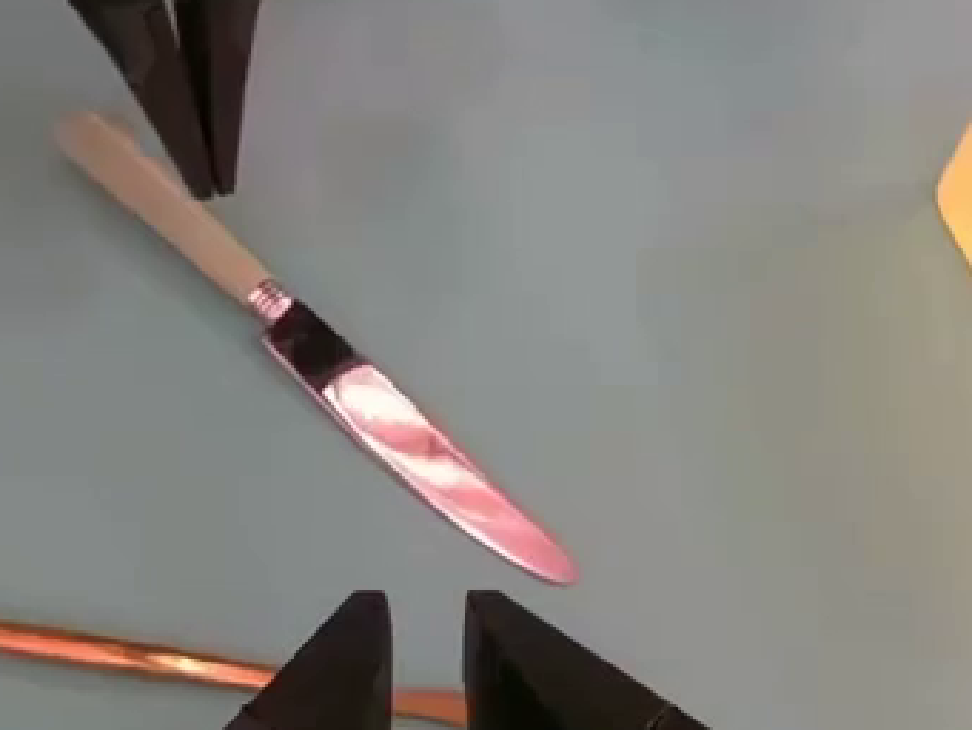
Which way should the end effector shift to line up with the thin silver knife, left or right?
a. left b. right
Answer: a
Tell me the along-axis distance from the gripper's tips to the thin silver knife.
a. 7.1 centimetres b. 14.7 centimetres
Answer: b
